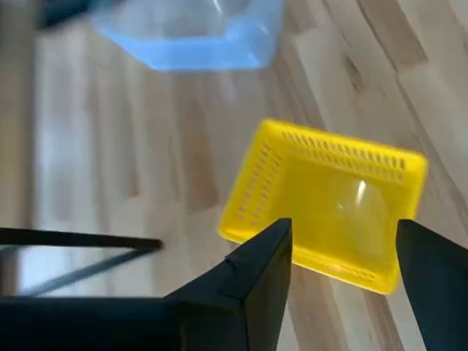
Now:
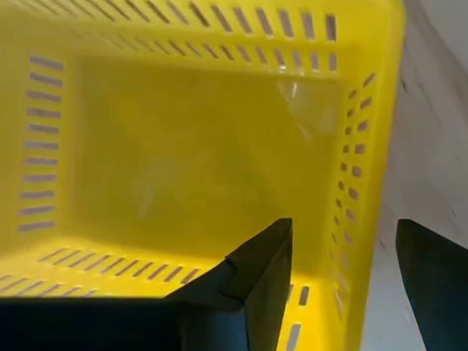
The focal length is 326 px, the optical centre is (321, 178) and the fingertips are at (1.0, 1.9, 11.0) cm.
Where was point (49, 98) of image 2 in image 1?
[275, 171]
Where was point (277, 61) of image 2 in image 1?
[375, 173]
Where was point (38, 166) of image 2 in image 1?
[261, 199]
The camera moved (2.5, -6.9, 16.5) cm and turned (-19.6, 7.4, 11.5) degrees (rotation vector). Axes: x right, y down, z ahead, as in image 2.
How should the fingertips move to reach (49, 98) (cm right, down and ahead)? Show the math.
Same point in image 1: (275, 171)
Lens distortion: small
Without the rotation = (275, 171) rotated by (19.6, -7.4, -11.5) degrees = (214, 68)
Parallax in x = 214 - 49 = 165 px
Pixels from centre = 214 - 321 = -107 px
Depth = (focal length * move right - pixels from centre * move ahead) / parallax = (326 * 2.5 - (-107) * 16.5) / 165 = (815 - (-1765.5)) / 165 = 2580.5 / 165 = 15.6 cm
Right of the camera ≈ -13.2 cm
Down from the camera ≈ -3.9 cm
From the fingertips = (right, down, depth) - fingertips = (-13.2, -3.9, 15.6) - (1.0, 1.9, 11.0) = (-14.2, -5.8, 4.6) cm
If I closed now, would that point be between the fingertips? no
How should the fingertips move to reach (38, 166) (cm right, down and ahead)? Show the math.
Same point in image 1: (261, 199)
Lens distortion: small
Without the rotation = (261, 199) rotated by (19.6, -7.4, -11.5) degrees = (208, 102)
Parallax in x = 208 - 38 = 170 px
Pixels from centre = 208 - 321 = -113 px
Depth = (focal length * move right - pixels from centre * move ahead) / parallax = (326 * 2.5 - (-113) * 16.5) / 170 = (815 - (-1864.5)) / 170 = 2679.5 / 170 = 15.8 cm
Right of the camera ≈ -13.9 cm
Down from the camera ≈ -0.6 cm
From the fingertips = (right, down, depth) - fingertips = (-13.9, -0.6, 15.8) - (1.0, 1.9, 11.0) = (-14.9, -2.5, 4.8) cm
If I closed now, would that point be between the fingertips? no
